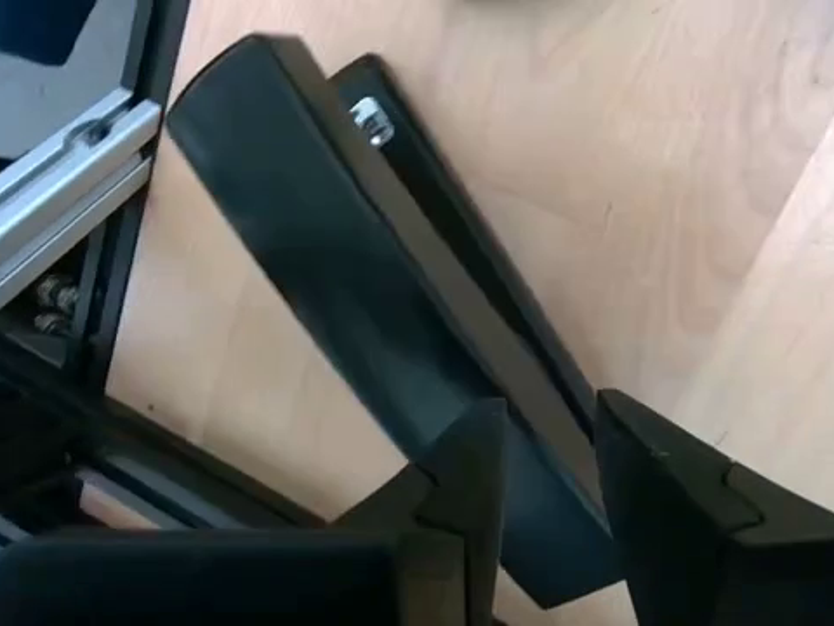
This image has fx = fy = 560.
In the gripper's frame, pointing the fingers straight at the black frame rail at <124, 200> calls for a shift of 13.3 centimeters to the left and 2.7 centimeters up.
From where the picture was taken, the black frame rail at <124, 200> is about 18.4 centimeters away.
